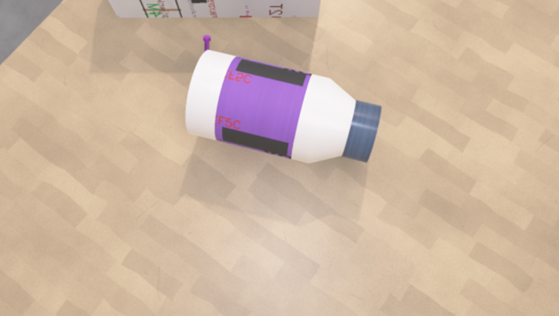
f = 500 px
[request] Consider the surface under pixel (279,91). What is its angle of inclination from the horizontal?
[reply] 3°.
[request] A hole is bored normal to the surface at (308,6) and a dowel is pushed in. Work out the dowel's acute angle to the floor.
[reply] 0°.
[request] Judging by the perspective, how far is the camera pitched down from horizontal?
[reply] 73°.
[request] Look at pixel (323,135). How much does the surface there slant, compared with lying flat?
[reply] 47°.
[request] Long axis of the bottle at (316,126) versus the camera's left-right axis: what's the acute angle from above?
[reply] 15°.
